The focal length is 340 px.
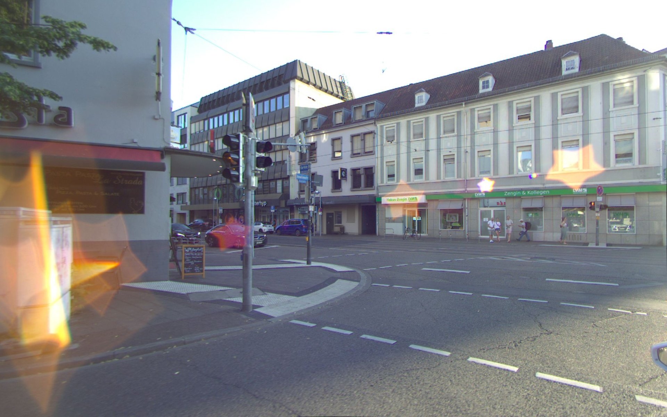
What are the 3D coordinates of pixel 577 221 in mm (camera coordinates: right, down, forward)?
(17001, 678, 24087)

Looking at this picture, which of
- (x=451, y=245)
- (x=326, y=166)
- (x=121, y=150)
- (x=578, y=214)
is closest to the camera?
(x=121, y=150)

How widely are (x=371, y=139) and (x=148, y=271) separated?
2896 cm

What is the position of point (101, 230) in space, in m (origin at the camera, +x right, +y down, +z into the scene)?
(-5.47, 0.43, 7.96)

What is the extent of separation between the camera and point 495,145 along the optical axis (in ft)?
89.9

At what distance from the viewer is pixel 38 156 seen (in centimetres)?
587

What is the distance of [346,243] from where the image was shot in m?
19.9

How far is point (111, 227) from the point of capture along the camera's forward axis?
8.04 m

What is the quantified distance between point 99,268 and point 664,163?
2888cm

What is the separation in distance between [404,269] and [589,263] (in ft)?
19.9

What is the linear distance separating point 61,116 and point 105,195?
73.9 inches

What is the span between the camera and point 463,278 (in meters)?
8.86

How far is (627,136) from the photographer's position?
74.2 feet

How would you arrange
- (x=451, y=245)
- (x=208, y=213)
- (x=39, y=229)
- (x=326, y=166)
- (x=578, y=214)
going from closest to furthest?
(x=39, y=229) < (x=451, y=245) < (x=578, y=214) < (x=326, y=166) < (x=208, y=213)

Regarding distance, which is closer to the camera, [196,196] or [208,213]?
[208,213]

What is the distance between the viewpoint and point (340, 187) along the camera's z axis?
3689cm

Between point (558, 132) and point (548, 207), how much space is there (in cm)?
527

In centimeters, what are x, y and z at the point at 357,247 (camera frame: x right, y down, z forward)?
(109, 179, 1740)

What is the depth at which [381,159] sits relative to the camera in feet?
111

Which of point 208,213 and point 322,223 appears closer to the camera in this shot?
point 322,223

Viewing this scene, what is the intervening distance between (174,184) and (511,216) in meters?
52.7

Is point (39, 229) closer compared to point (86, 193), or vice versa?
point (39, 229)

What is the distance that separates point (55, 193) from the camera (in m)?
7.53
